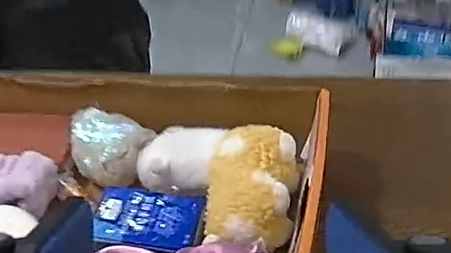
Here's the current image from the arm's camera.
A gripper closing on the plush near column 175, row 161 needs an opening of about fifty-five millimetres.
